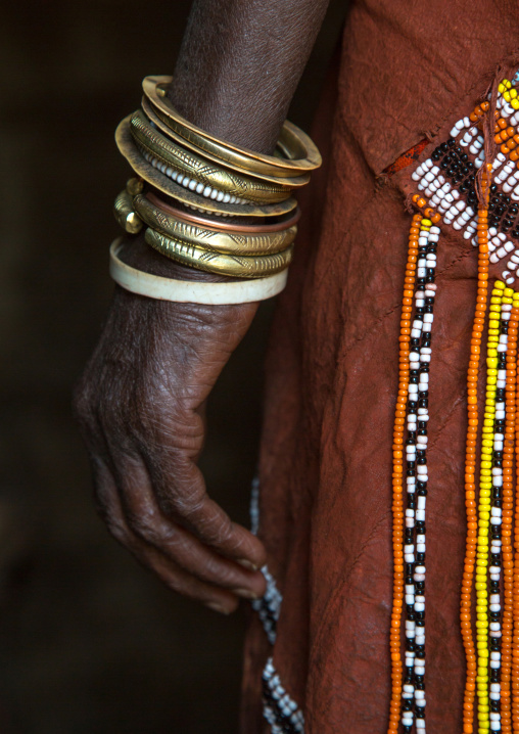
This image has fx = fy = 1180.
Query: What is the distance between the camera and the white bone bracelet seen at (192,286), in inches?
Result: 20 in.
Query: Figure out the length of the white bone bracelet seen at (192,286). In inches, please.
Result: 3 in.
Query: Figure out the length of the gold-colored bangle seen at (185,192). In inches, please.
Result: 3 in.
Query: What is the depth value of the gold-colored bangle seen at (185,192), in inches?
Result: 19 in.
